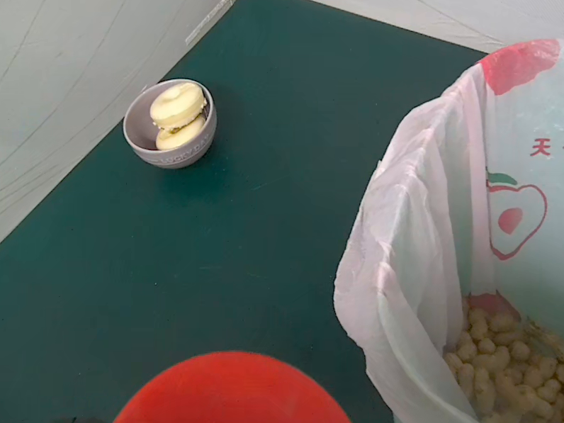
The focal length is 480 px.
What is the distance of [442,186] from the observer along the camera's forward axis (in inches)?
10.37

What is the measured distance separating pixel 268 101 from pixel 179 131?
5.69 inches

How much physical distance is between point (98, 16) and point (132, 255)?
334 millimetres

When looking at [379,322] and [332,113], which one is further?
[332,113]

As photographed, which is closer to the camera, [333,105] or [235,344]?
[235,344]

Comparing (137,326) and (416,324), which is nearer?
(416,324)

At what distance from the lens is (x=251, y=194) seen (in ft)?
1.918

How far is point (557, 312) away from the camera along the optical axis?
14.11 inches

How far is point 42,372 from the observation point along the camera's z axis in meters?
0.501

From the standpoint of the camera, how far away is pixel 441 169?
0.851 feet

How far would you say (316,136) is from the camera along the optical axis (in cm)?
61.9

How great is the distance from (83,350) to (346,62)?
19.20 inches

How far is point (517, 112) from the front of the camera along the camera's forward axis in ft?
0.951

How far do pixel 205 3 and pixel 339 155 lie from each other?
1.312 feet

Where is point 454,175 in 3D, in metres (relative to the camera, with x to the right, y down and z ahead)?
(0.100, -0.020, 0.283)

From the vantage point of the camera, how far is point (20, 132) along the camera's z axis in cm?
63.4

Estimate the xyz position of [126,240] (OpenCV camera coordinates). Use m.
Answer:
(-0.190, 0.032, 0.577)

